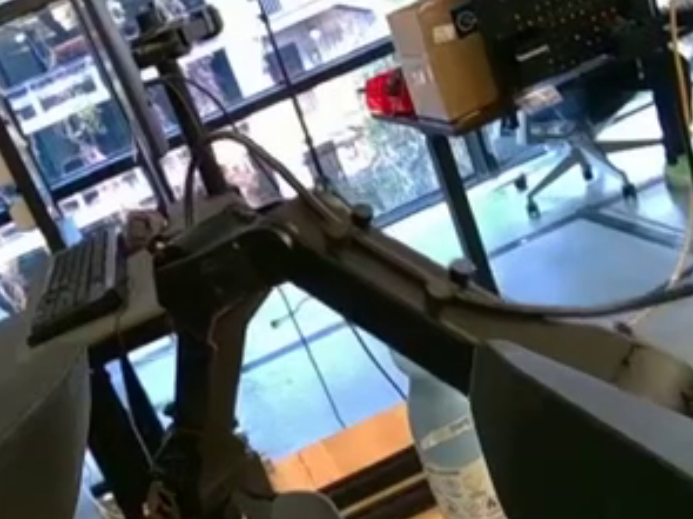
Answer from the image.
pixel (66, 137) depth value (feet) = 11.2
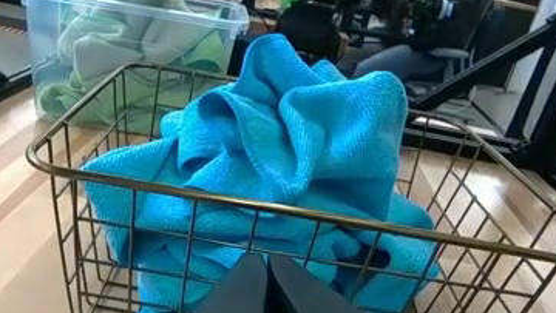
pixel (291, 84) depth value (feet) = 1.0
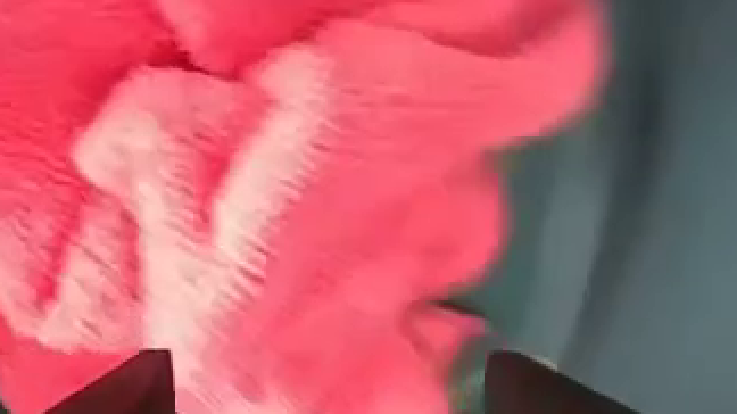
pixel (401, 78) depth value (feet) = 0.5
